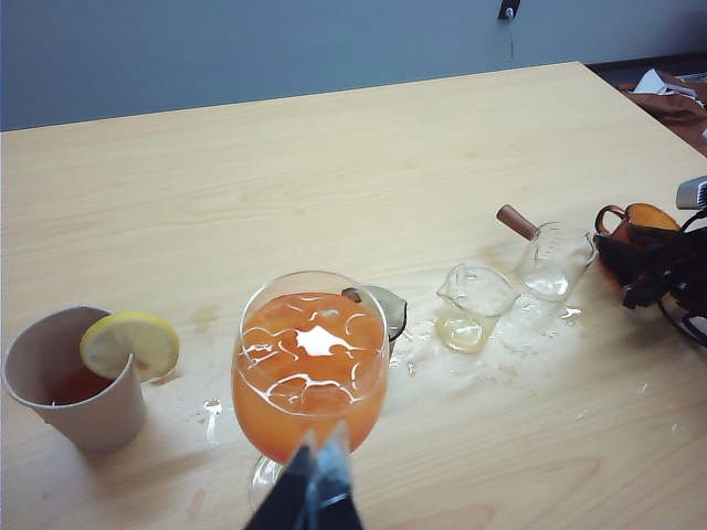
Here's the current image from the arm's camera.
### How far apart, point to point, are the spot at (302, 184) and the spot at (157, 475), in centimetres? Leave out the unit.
34.4

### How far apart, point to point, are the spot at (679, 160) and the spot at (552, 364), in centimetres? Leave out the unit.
44.4

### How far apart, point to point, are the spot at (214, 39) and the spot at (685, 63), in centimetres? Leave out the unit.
262.0

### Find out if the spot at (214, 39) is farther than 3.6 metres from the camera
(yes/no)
no

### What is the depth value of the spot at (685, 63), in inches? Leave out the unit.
111.0

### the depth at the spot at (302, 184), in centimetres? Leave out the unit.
59.0

